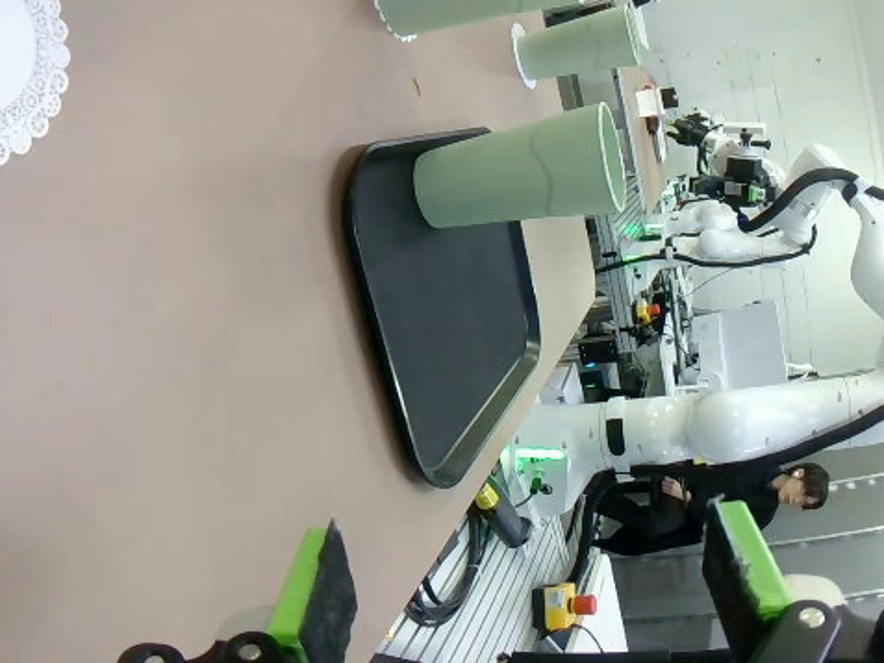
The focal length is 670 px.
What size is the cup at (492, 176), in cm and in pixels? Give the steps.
Real span ≈ 16.8 cm
Opposite edges: (416, 189), (621, 156)
Span in the image = √((621 - 416)² + (189 - 156)²) = 208 px
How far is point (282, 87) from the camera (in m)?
0.375
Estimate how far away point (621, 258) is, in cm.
242.2
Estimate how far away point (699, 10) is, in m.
5.008
